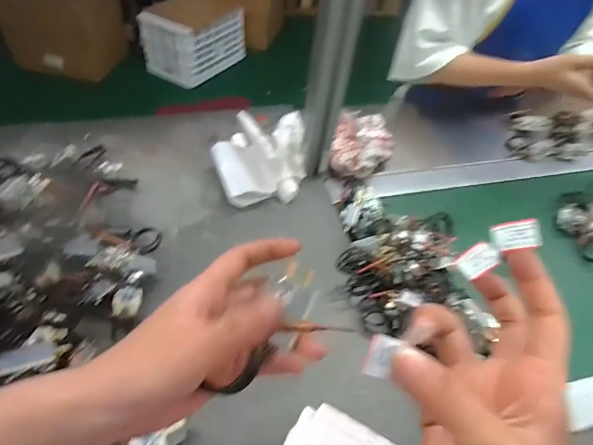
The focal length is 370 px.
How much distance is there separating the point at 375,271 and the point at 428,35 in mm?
470

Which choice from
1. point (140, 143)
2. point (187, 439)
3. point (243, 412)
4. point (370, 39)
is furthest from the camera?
point (370, 39)

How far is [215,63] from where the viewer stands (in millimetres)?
2208

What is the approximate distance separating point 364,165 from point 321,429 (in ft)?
1.381

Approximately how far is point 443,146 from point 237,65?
1.719 metres

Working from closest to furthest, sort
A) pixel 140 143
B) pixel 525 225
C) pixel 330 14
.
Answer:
pixel 525 225
pixel 330 14
pixel 140 143

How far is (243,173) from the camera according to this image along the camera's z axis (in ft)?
1.978

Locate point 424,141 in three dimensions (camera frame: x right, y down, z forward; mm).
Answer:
(320, -201, 930)

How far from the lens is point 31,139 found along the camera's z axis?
0.616m

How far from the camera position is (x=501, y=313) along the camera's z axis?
21.8 centimetres

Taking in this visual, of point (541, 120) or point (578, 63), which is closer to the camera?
point (578, 63)

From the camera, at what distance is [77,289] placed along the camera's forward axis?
0.418 metres

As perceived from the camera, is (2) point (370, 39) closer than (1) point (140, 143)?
No

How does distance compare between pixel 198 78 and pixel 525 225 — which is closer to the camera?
pixel 525 225

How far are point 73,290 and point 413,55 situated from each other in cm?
70.9

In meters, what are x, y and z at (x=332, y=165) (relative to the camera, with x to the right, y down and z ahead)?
(0.062, -0.097, 0.629)

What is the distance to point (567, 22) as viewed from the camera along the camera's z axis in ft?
2.298

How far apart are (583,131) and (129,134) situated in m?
0.886

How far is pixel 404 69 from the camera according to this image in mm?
762

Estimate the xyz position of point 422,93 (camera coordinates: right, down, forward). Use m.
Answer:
(0.305, -0.311, 0.897)

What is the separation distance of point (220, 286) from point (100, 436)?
94 millimetres

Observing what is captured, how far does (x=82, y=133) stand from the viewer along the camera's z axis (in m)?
0.656

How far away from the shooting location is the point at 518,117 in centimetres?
79.1
